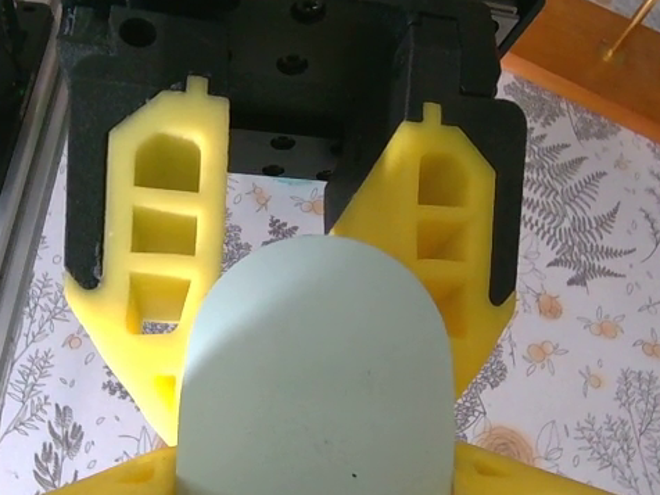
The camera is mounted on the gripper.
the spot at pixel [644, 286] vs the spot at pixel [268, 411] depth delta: 339 millimeters
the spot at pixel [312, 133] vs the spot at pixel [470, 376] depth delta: 41 millimeters
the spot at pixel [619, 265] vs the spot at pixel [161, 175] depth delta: 321 millimeters
